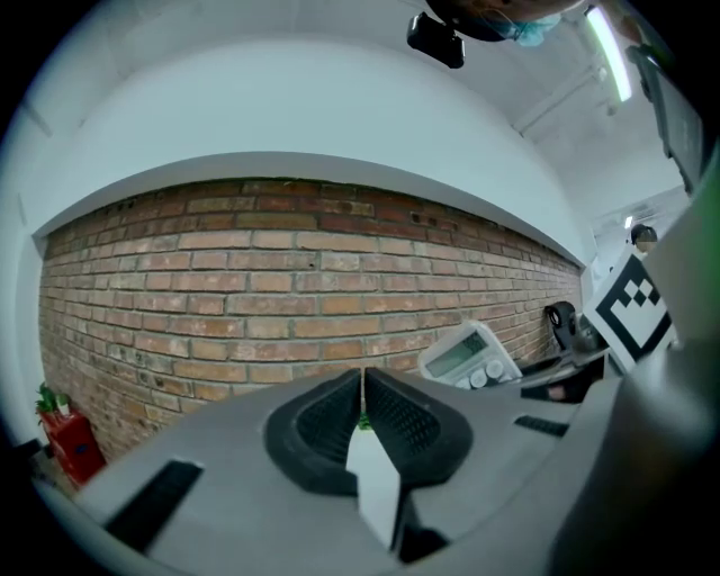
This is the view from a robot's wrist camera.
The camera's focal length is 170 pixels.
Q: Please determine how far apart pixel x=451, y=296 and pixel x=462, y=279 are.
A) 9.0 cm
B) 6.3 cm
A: A
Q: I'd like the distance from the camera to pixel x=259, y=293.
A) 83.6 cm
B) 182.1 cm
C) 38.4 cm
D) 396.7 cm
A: C
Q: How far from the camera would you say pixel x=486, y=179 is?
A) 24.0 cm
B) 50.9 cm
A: B
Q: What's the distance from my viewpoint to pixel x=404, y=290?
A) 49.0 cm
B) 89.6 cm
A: A
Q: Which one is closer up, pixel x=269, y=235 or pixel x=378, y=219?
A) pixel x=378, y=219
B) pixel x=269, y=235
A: B
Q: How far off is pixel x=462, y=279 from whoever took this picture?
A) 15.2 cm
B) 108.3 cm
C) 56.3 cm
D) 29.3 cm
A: C
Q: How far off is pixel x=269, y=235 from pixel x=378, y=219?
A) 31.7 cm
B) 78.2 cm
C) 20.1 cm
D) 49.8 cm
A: A
